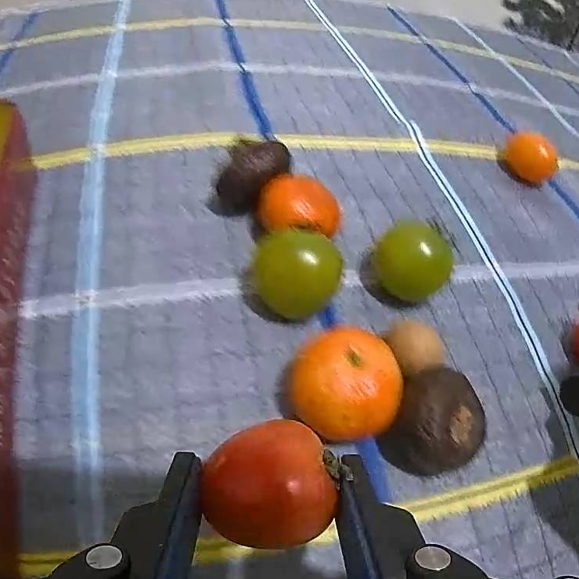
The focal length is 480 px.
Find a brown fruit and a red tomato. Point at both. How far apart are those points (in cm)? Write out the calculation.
Brown fruit: at (434, 434), depth ≈ 15.3 cm
Red tomato: at (270, 490), depth ≈ 10.2 cm
Gap across the image ≈ 5.6 cm
Depth gap = 15.3 - 10.2 = 5.1 cm
Straight-line distance = √(gap across the image² + depth gap²) = √(5.6² + 5.1²) = 7.6 cm
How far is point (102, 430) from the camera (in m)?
0.169
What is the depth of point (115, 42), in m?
0.346
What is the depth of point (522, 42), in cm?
49.8
